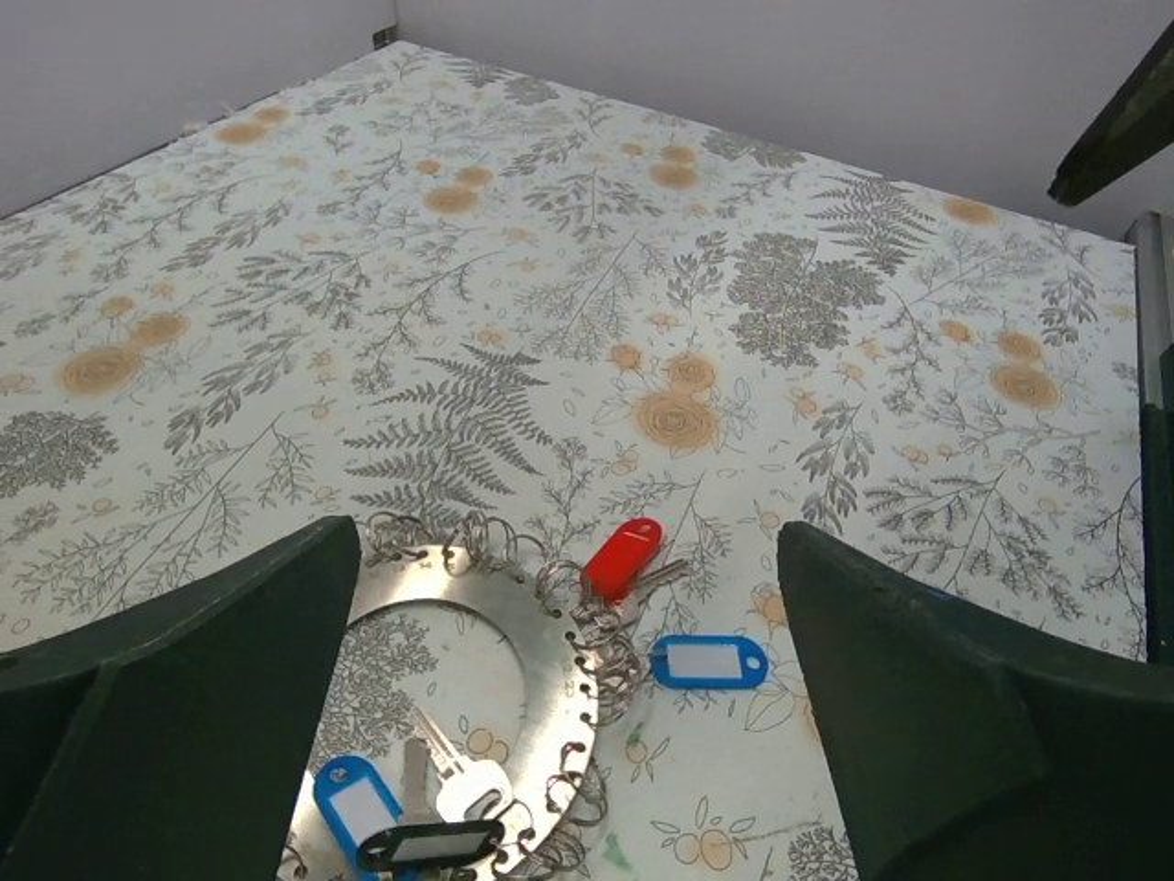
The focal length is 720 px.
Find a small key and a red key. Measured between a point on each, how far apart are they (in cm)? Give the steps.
Small key: pixel (474, 788), depth ≈ 25.5 cm
Red key: pixel (613, 569), depth ≈ 31.4 cm
Gap in the image plane ≈ 8.6 cm
Depth gap = 31.4 - 25.5 = 5.9 cm
Straight-line distance = √(gap in the image plane² + depth gap²) = √(8.6² + 5.9²) = 10.4 cm
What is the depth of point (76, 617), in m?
0.29
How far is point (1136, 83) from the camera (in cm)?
9.7
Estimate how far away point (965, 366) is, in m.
0.44
